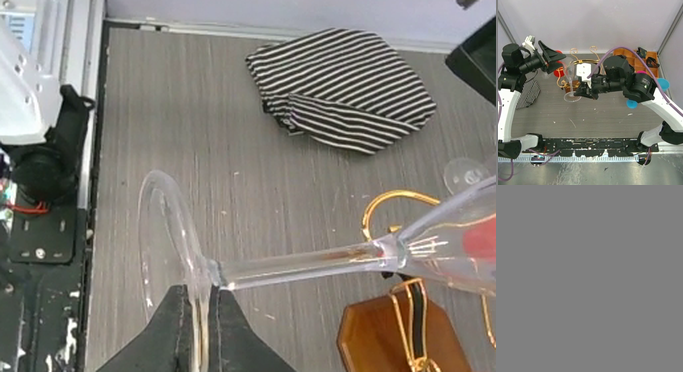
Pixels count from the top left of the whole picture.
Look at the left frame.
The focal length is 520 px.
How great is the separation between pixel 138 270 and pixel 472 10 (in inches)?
24.97

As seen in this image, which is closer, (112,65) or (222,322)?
(222,322)

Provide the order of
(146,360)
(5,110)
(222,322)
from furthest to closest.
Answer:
(5,110) → (222,322) → (146,360)

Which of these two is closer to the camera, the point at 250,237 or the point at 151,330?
the point at 151,330

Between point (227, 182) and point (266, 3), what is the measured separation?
30.6 centimetres

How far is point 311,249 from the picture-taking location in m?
0.629

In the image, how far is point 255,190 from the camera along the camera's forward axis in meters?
0.651

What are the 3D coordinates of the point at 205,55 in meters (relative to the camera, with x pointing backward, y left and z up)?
(-0.735, 0.060, 0.179)

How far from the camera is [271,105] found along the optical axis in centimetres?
69.4

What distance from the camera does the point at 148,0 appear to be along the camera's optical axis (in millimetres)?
780

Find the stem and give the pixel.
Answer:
(308, 262)

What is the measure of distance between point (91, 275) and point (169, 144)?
0.194 meters

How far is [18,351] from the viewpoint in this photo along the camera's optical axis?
1.671ft

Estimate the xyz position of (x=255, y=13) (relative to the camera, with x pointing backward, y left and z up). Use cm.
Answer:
(-80.6, -1.0, 25.4)

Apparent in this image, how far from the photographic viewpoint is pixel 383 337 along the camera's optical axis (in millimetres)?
583

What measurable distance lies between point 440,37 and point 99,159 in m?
0.579

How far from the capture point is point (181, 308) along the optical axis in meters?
0.120

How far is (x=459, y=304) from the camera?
631mm
